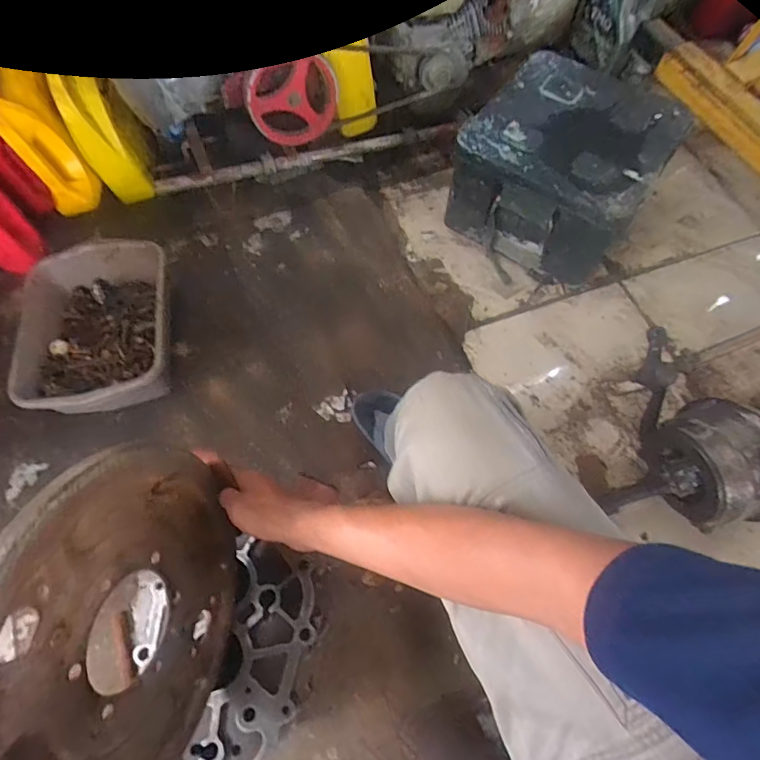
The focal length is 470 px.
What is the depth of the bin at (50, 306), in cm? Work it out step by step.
Endpoints: (88, 242), (87, 413)
True size ≈ 33.9 cm
Apparent size = sqrt((88 - 87)^2 + (413 - 242)^2) = 171 px
Distance from the camera = focal length * true size / apparent size = 470 * 33.9 / 171 = 93.2 cm
